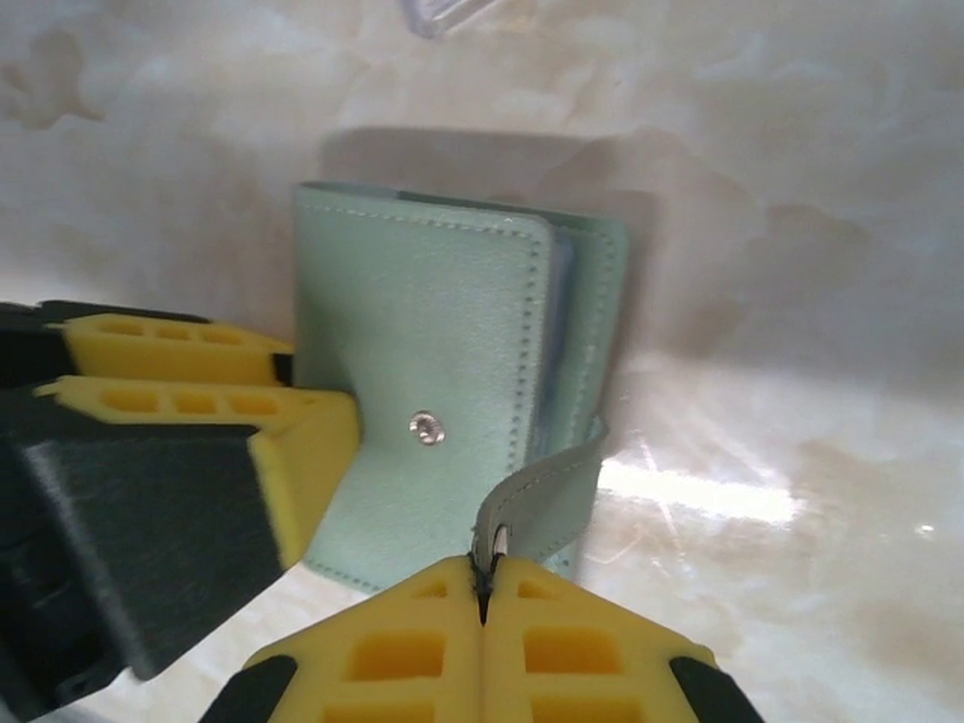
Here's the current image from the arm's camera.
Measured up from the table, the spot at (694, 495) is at 0 mm.
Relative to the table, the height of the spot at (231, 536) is 58 mm.
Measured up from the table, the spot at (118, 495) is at 73 mm.
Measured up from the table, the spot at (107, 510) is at 75 mm.
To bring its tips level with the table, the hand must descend 61 mm.
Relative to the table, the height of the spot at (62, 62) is 0 mm.
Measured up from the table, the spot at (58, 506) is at 80 mm.
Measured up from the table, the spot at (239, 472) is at 56 mm.
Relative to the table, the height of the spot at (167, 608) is 68 mm.
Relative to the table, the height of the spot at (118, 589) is 75 mm.
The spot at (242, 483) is 56 mm above the table.
